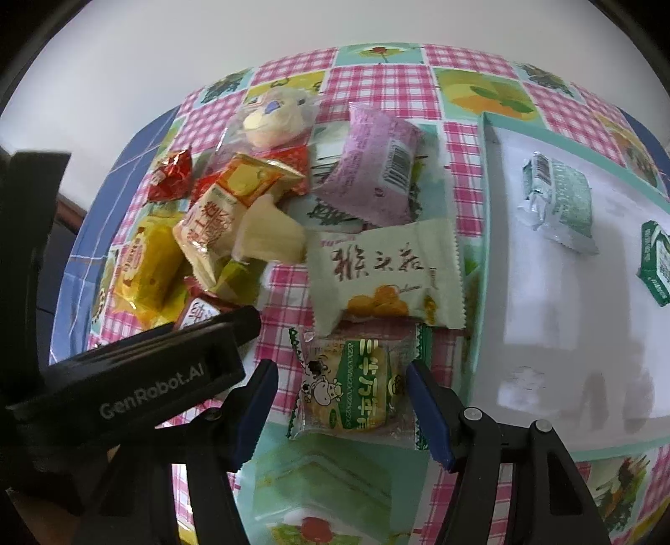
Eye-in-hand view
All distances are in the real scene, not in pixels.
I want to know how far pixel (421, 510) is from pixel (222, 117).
Approx. 18 inches.
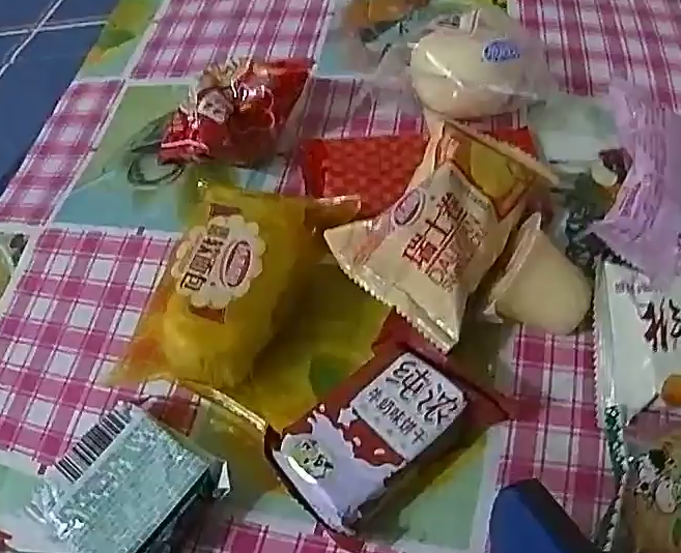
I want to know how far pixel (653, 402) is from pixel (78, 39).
Approx. 18 inches.
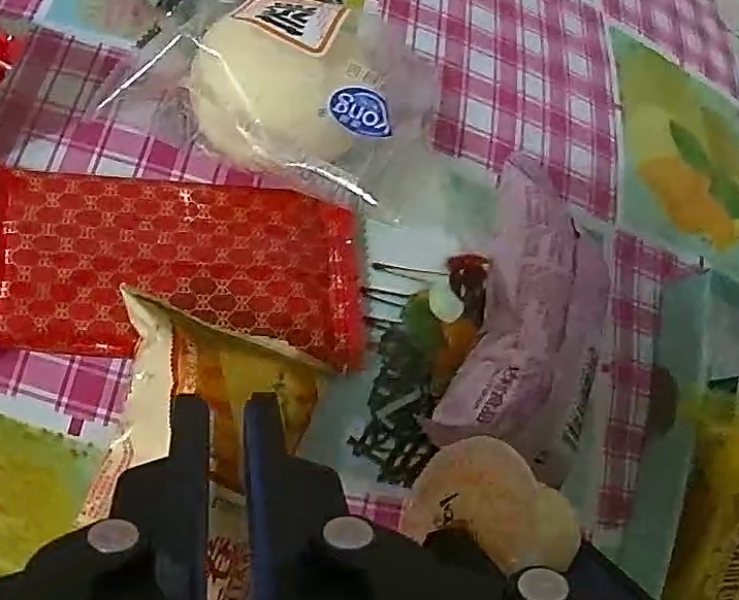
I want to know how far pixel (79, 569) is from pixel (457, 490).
Approx. 4 inches.
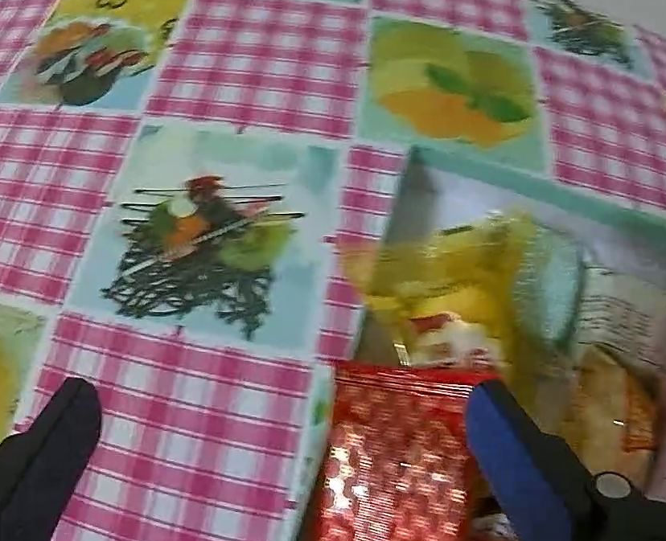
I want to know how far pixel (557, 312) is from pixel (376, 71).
Approx. 7 inches.
